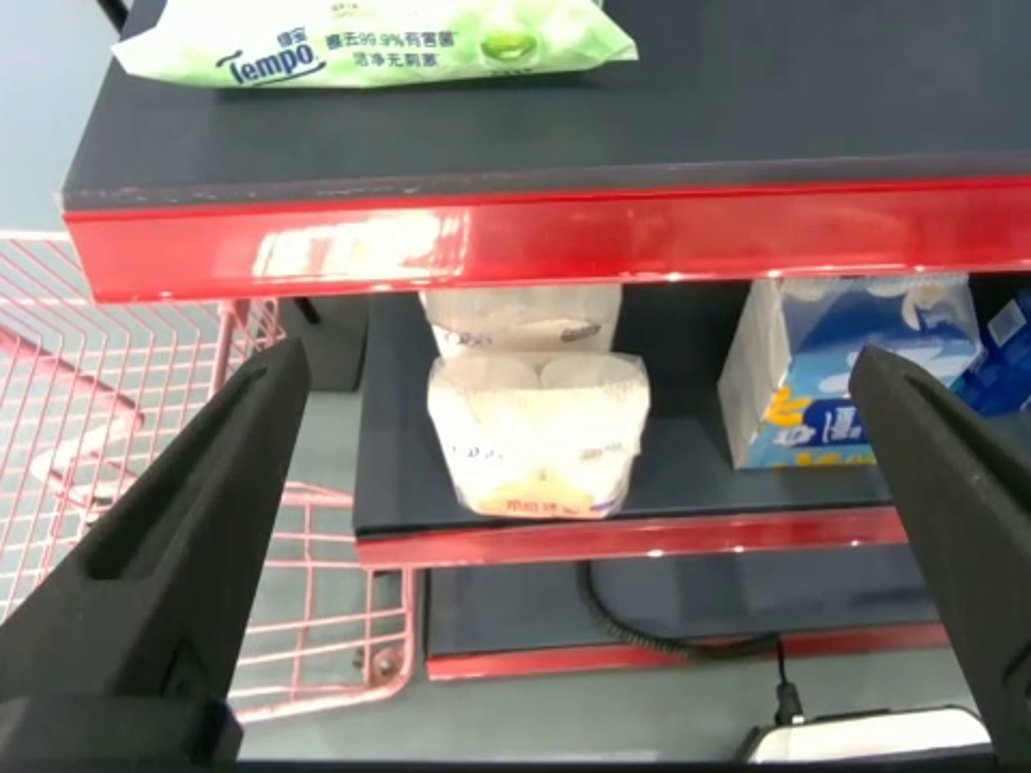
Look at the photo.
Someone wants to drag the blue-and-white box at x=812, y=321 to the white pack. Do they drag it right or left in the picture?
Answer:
left
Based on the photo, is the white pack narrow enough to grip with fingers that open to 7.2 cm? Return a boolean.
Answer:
false
